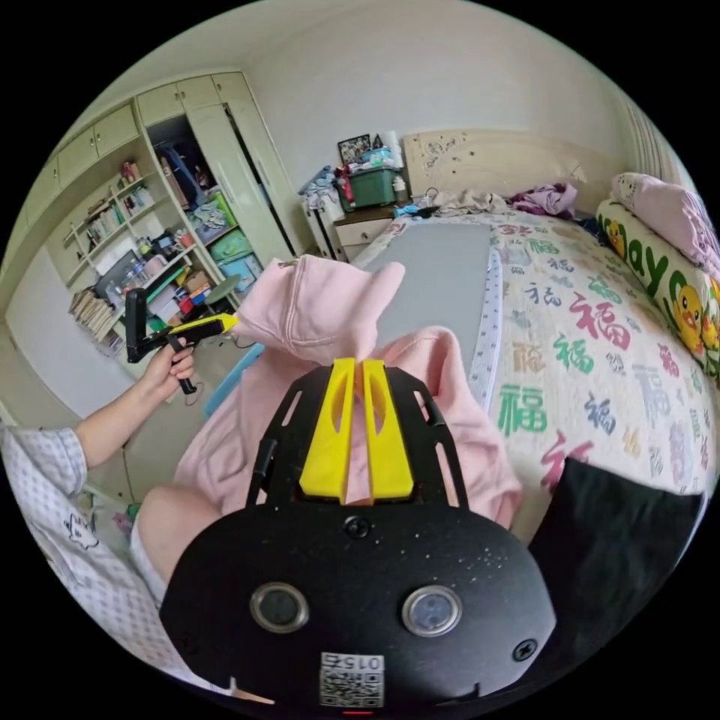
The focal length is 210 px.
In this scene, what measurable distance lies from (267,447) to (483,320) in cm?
55.0

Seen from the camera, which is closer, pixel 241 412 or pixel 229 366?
pixel 241 412

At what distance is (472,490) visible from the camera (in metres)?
0.235

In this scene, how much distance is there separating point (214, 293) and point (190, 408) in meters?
0.991

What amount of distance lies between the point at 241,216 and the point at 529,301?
2486mm

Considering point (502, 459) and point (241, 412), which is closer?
point (502, 459)

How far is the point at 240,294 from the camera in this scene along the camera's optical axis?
6.733ft

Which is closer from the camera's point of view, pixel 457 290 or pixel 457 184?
pixel 457 290

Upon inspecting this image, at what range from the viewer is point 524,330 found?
1.357 feet

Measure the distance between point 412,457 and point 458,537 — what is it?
0.101 ft

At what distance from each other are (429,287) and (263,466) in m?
0.671

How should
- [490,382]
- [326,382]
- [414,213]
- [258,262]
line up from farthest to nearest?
[258,262]
[414,213]
[490,382]
[326,382]

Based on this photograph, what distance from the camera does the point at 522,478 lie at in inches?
9.31

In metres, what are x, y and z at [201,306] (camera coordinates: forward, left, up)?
(1.852, 1.713, 0.611)

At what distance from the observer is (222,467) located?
0.356 metres

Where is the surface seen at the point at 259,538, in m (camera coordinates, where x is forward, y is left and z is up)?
(0.039, 0.025, -0.045)

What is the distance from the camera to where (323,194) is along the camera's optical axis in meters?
1.491

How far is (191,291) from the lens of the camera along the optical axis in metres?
1.597

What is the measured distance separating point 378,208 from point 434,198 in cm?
54.0

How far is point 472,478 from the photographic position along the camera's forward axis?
0.251 m

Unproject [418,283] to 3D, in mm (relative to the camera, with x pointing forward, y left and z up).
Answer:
(649, -201, 264)

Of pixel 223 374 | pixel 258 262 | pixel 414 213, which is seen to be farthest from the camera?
pixel 258 262

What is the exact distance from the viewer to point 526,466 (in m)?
0.247
